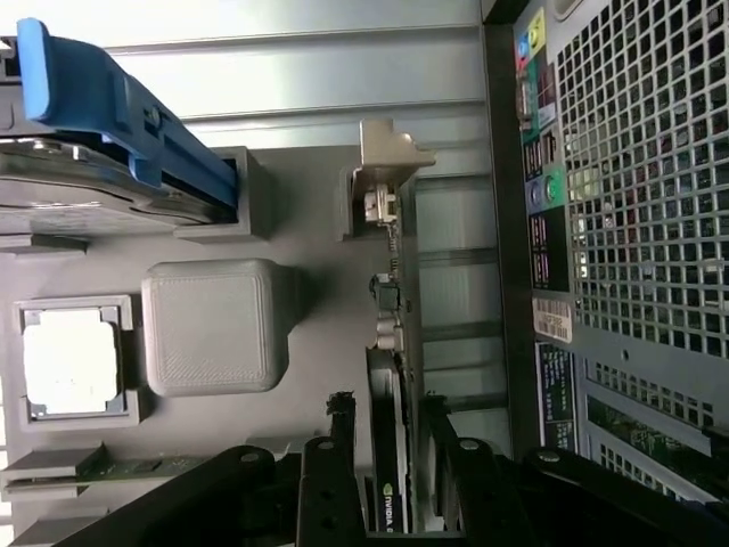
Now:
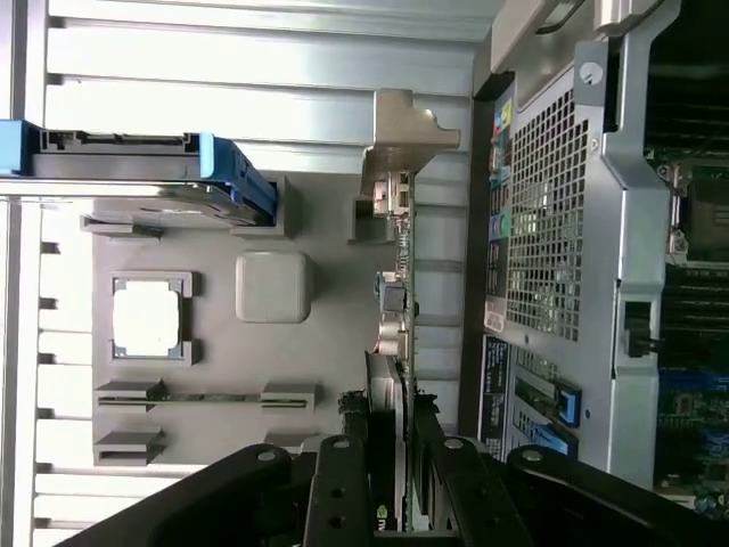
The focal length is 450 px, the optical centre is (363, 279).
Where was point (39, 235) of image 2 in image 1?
out of view
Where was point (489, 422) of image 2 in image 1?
hidden
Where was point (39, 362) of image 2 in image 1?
out of view
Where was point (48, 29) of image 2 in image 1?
out of view
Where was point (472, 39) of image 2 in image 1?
out of view
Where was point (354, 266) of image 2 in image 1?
[350, 266]
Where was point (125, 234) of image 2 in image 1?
[27, 248]
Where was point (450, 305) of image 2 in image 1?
[482, 308]
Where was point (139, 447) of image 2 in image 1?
hidden
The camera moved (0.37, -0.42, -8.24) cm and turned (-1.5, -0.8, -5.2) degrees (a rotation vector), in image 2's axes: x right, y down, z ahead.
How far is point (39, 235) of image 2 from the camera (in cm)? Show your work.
Match in image 1: out of view, so can't triangulate
Depth: about 32.2 cm
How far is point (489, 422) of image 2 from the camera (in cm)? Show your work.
Match in image 1: hidden, so can't triangulate
Depth: about 31.1 cm
